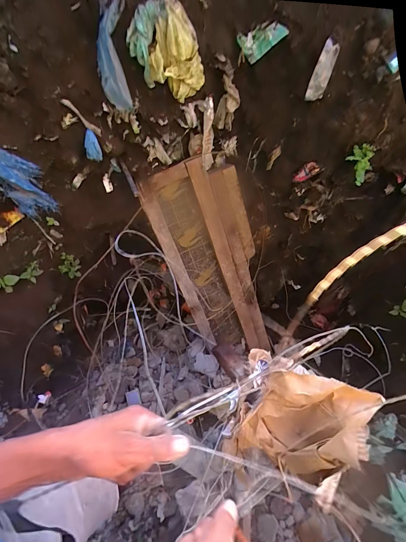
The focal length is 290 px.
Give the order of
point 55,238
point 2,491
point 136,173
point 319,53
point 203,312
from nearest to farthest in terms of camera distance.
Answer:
point 2,491 < point 319,53 < point 136,173 < point 55,238 < point 203,312

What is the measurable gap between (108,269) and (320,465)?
918mm

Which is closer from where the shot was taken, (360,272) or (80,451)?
(80,451)

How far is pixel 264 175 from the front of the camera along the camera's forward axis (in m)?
0.901

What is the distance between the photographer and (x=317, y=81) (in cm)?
66.3

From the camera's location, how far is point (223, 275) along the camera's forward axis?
3.386 ft

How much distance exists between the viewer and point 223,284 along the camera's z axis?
1.074 metres

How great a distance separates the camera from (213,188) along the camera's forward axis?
88.4 cm

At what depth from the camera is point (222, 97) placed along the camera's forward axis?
736 millimetres

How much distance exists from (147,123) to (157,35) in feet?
0.571

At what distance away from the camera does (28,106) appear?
63.3 centimetres

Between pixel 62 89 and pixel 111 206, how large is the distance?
0.327m

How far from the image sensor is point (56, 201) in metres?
0.843

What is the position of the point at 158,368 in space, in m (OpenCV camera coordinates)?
(-0.181, 0.398, 1.196)

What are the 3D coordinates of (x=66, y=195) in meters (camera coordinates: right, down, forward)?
(-0.404, -0.222, 0.862)

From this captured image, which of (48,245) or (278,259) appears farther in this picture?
(278,259)

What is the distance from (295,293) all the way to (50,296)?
40.00 inches

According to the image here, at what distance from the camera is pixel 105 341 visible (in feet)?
4.003

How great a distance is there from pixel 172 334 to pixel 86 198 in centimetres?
64.6

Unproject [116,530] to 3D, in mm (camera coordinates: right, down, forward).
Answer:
(-267, 799, 904)

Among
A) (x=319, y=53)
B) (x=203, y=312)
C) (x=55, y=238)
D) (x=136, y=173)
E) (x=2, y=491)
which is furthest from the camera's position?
(x=203, y=312)

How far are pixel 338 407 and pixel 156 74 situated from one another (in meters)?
0.774

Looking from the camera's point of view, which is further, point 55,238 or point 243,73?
point 55,238
